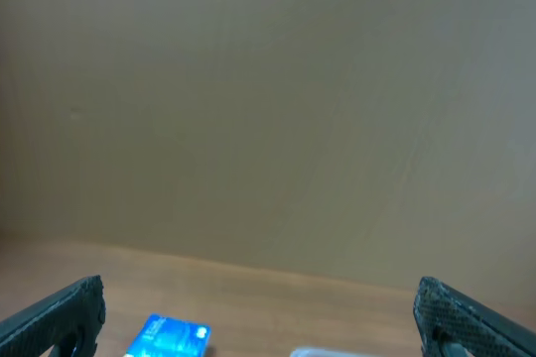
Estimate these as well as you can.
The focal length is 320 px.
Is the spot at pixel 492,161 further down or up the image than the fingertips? up
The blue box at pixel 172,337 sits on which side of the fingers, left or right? left
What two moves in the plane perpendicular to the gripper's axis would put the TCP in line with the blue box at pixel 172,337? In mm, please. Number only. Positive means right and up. -112, -278
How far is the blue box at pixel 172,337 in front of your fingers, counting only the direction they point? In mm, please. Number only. 199
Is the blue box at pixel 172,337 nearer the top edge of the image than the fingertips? no
